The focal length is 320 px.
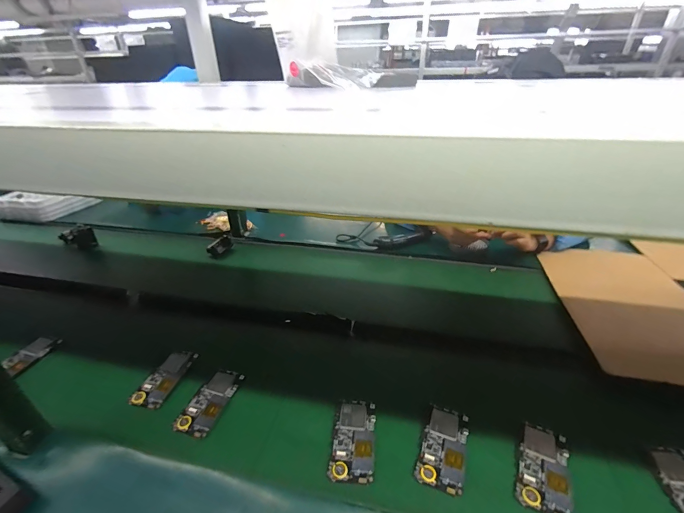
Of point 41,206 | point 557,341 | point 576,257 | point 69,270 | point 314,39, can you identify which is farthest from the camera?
point 41,206

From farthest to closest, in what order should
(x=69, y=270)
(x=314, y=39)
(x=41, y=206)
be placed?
(x=41, y=206), (x=69, y=270), (x=314, y=39)

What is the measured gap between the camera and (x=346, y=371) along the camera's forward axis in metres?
0.648

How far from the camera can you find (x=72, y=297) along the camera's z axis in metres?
0.961

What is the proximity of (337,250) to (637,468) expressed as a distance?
0.776 m

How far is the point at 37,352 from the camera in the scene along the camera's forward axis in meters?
0.676

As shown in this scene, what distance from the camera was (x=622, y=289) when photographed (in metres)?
0.764

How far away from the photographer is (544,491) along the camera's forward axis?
1.415ft

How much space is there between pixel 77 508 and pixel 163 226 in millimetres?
1232

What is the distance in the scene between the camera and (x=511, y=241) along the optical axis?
2.850 ft

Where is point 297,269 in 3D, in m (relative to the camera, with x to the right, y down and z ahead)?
(-0.141, 0.040, 1.014)

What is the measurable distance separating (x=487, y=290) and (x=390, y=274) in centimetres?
26.4

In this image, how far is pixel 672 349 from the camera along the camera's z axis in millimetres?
590

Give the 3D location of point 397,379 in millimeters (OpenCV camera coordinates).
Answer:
(110, 246, 642)

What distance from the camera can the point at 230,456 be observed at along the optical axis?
500 mm

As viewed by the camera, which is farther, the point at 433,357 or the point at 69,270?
the point at 69,270

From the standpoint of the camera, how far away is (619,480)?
17.49 inches

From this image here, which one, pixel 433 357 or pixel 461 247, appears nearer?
pixel 433 357

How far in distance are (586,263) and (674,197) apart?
88.3 cm

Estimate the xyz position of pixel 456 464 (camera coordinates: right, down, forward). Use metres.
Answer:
(0.164, 0.297, 0.460)

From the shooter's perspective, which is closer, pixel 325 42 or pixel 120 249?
pixel 325 42

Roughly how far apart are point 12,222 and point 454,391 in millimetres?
1692

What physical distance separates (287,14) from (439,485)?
77.0 cm
